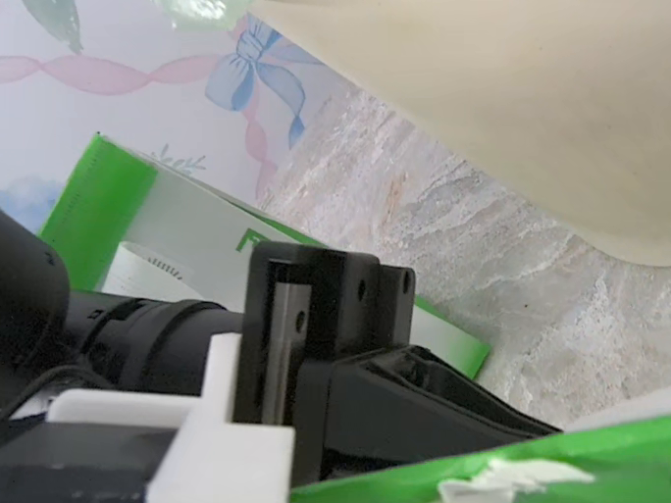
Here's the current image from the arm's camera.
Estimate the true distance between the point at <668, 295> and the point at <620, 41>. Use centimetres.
21.1
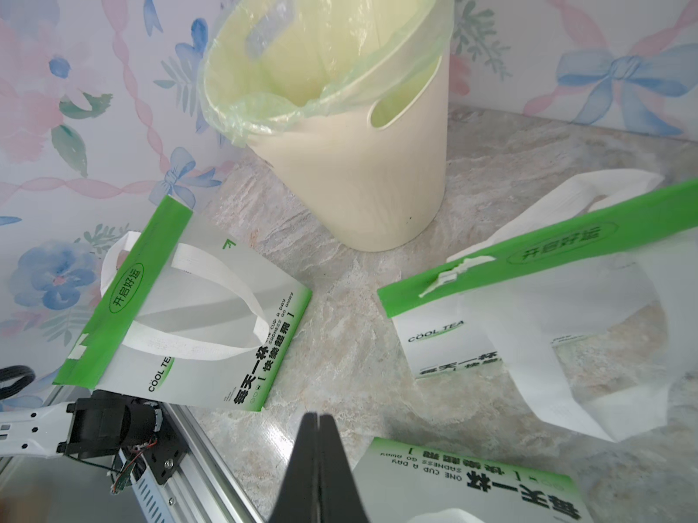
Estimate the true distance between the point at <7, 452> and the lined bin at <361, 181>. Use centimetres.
53.9
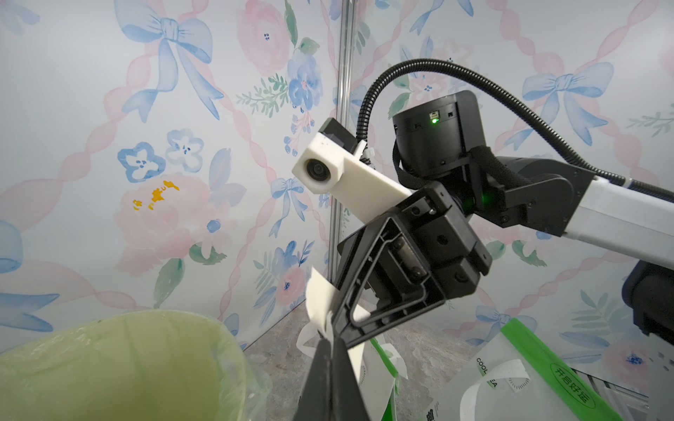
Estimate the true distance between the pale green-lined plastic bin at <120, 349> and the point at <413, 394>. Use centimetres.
55.1
